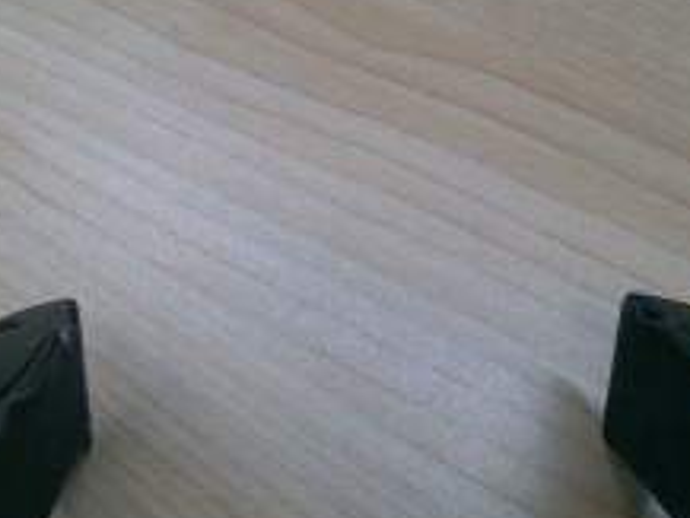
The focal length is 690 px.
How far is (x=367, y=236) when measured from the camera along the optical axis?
4.89 inches

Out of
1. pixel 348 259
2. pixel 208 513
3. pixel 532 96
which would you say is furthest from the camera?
pixel 532 96

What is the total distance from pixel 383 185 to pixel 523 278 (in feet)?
0.099

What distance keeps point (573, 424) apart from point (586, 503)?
0.012 meters

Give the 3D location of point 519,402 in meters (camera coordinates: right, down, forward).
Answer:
(0.027, 0.023, 0.110)

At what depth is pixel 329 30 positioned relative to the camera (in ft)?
0.493

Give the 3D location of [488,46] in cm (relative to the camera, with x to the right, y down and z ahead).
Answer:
(3.0, -4.5, 15.1)

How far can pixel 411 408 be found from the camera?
0.109 metres

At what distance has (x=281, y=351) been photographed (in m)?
0.112

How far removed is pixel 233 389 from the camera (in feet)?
0.354

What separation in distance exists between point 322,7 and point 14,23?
0.067 meters

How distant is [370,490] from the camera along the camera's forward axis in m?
0.101

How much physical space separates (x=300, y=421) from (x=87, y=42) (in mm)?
94

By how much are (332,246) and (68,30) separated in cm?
7.7

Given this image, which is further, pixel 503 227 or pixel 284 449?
pixel 503 227

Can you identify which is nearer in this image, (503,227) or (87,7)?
(503,227)

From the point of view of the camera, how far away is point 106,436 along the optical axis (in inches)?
4.03

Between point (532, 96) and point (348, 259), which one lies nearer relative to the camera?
point (348, 259)

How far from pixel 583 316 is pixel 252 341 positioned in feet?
0.182

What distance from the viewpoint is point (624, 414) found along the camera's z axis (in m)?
0.093

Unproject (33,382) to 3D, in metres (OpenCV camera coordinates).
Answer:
(-0.032, 0.013, 0.069)

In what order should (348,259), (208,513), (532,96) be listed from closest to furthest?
(208,513), (348,259), (532,96)

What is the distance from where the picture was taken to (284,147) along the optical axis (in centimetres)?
13.3
